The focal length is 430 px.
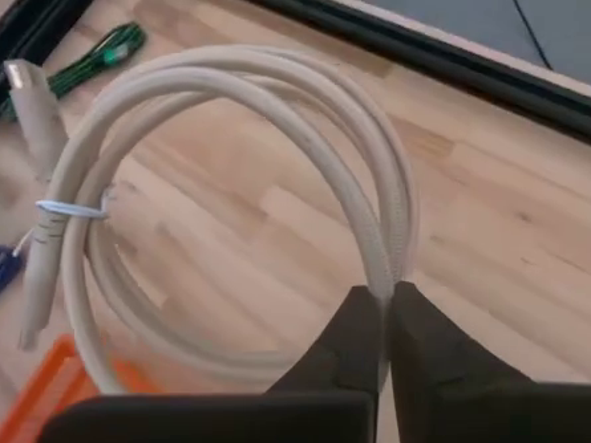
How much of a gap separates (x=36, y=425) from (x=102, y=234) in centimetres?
22.8

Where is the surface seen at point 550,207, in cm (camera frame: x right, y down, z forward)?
(16.6, -0.9, 26.4)

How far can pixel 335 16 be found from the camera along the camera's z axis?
36.3cm

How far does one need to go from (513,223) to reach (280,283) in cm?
16.5

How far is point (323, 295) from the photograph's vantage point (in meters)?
0.300

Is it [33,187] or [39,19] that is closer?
[33,187]

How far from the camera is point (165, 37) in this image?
1.437ft

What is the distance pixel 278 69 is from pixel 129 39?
37.8 cm

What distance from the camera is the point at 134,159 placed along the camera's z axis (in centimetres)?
40.1

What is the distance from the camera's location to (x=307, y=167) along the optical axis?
336 mm

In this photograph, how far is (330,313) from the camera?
0.967ft

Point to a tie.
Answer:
(77, 210)

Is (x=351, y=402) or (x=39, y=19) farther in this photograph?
(x=39, y=19)

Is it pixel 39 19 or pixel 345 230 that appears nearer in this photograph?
pixel 345 230

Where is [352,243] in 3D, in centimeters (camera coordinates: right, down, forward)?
(4.1, 1.6, 30.5)

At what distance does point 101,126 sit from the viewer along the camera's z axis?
0.140 metres

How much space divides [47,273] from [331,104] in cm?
11.0

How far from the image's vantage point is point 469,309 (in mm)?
263
